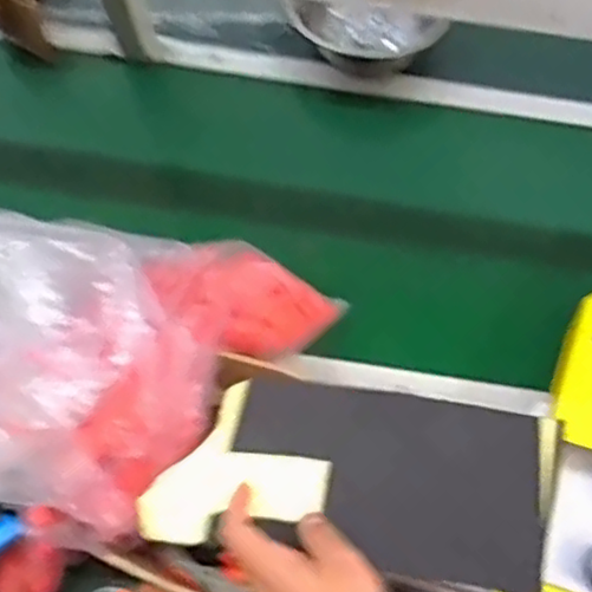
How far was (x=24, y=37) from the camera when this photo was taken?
111.8 cm

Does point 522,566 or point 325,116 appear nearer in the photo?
point 522,566

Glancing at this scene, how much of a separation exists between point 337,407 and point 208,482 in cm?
12.5

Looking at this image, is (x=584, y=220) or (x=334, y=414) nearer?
(x=334, y=414)

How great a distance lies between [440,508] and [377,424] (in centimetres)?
8.6

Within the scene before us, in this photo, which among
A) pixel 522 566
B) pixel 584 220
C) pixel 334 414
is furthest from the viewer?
pixel 584 220

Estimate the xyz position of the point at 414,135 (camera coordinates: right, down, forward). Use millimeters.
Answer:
(172, -226, 1097)

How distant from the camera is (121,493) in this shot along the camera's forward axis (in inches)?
26.82

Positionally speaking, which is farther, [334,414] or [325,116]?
[325,116]

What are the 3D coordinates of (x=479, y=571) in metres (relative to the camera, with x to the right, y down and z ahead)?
(0.145, 0.217, 0.586)

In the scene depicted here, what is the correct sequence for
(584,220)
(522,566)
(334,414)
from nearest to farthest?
(522,566) → (334,414) → (584,220)

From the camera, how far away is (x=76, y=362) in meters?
0.67

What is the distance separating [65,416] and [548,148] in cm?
70.3

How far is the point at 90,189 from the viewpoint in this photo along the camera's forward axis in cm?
97.1

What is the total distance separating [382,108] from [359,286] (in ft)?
1.10

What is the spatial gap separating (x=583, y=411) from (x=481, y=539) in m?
0.15

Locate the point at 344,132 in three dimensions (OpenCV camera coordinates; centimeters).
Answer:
(7.7, -23.2, 113.3)

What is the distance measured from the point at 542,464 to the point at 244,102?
0.73 metres

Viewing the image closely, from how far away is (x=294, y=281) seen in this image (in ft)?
2.68

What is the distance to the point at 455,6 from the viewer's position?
1.478ft

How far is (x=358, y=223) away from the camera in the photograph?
35.62 inches

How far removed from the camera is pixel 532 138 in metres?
1.02

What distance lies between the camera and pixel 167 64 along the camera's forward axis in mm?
1129
